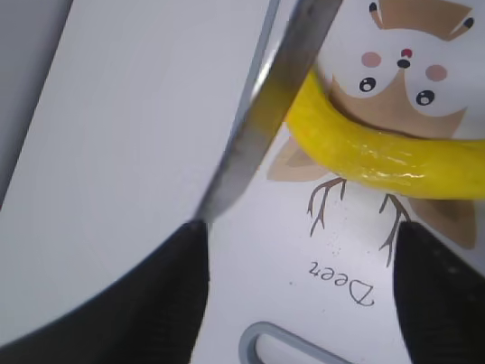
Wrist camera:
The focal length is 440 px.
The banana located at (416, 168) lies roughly 144 millimetres from the fingertips.
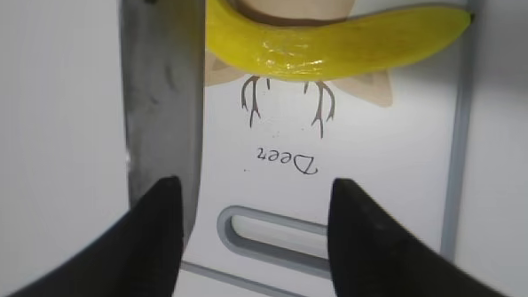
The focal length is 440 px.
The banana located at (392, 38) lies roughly 157 millimetres from the fingertips.
